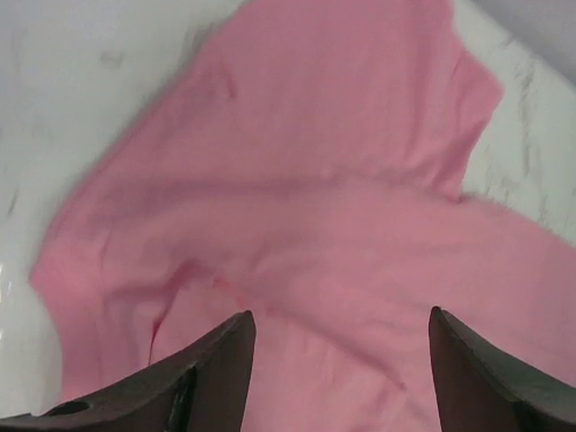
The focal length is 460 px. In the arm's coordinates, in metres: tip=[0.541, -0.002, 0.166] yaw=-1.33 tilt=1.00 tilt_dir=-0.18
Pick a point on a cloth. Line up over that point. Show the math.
Cloth: at (285, 187)
Going straight down, the gripper lands at: (215, 296)
Error right in the picture ≈ 0.042 m
Error up in the picture ≈ 0.067 m
Picture right, in the arm's axes = (cos(yaw), sin(yaw)) = (cos(-1.33), sin(-1.33)) = (0.238, -0.971)
Picture up, in the arm's axes = (-sin(yaw), cos(yaw)) = (0.971, 0.238)
Move = error right × picture right + error up × picture up = 0.042 × (0.238, -0.971) + 0.067 × (0.971, 0.238) = (0.075, -0.025) m
New position = tip + move = (0.541, -0.002) + (0.075, -0.025) = (0.616, -0.027) m
Distance to move = √(0.075² + (-0.025)²) = 0.079 m
Lined up before moving (within 0.02 m)? 0.079 ≥ 0.02, so no
